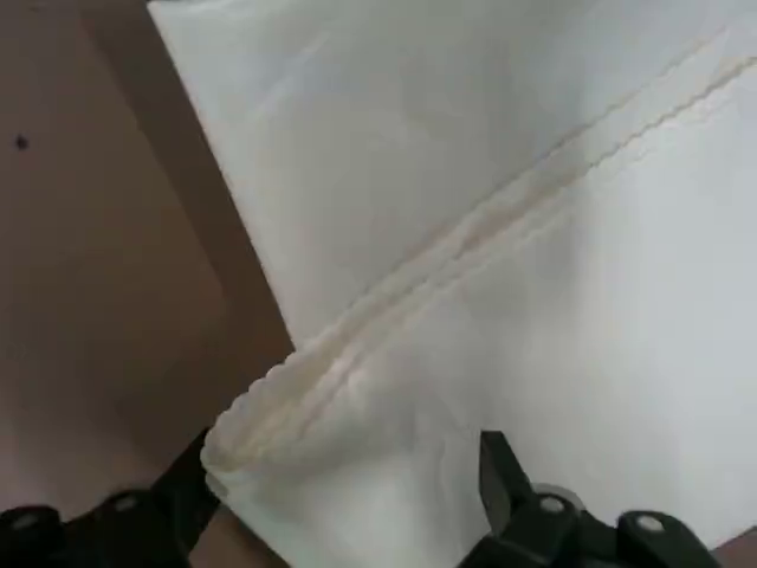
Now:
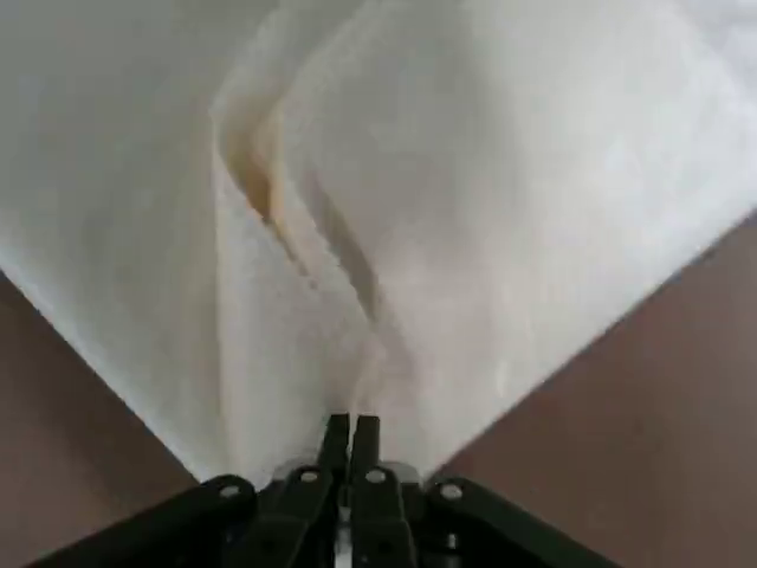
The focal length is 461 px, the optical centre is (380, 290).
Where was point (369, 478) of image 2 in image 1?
on the gripper
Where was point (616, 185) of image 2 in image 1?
out of view
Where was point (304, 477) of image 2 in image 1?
on the gripper
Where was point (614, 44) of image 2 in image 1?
out of view
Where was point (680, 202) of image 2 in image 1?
out of view
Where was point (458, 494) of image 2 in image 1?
on the gripper
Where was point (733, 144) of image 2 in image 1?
out of view
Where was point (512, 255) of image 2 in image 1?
out of view
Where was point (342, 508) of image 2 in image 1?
on the gripper
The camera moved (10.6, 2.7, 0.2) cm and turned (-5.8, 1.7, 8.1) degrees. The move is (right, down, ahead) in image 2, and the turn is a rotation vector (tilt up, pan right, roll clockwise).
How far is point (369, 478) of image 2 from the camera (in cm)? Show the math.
Same point in image 1: it moves with the camera, so can't triangulate
Estimated depth: about 10.8 cm
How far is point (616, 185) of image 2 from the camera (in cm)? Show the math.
Same point in image 1: out of view, so can't triangulate
Estimated depth: about 19.5 cm
